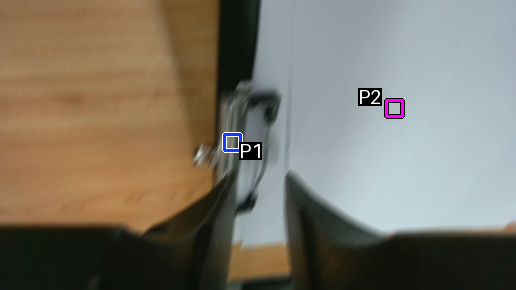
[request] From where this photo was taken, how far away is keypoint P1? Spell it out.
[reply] fifteen centimetres
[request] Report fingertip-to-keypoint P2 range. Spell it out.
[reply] nine centimetres
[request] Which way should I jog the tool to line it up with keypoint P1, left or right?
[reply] left
